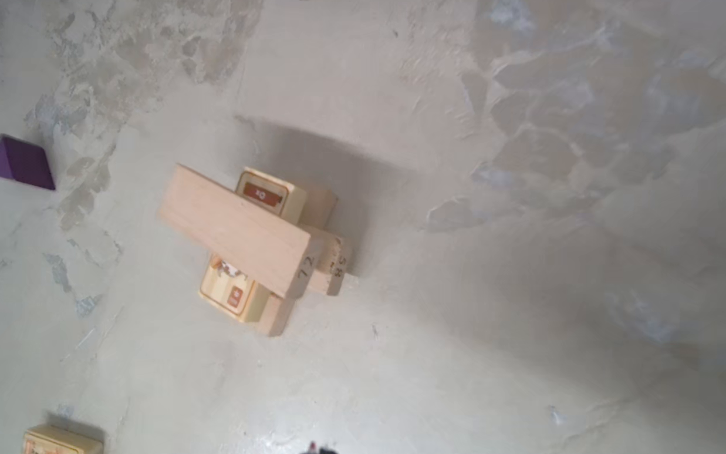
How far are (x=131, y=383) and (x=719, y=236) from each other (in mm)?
294

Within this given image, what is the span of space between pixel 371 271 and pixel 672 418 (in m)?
0.12

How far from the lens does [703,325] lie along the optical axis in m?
0.16

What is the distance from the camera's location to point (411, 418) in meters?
0.18

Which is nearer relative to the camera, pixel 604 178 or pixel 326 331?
pixel 604 178

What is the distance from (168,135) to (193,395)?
0.15 metres

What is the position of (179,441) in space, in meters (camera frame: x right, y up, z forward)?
(-0.106, -0.116, 0.211)

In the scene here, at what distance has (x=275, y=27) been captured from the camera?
23.7 centimetres

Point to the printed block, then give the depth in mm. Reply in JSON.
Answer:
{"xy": [263, 191], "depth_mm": 170}

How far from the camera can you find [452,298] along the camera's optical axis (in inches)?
7.15

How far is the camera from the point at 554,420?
163 millimetres

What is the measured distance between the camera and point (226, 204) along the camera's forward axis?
15.8 centimetres

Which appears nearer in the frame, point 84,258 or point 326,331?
point 326,331

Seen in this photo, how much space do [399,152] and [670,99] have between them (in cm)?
10.5

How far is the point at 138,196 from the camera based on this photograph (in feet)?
0.82

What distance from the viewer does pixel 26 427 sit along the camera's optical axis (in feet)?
0.82

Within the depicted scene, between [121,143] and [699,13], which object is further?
[121,143]

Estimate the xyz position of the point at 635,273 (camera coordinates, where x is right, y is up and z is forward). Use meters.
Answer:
(0.102, -0.018, 0.164)
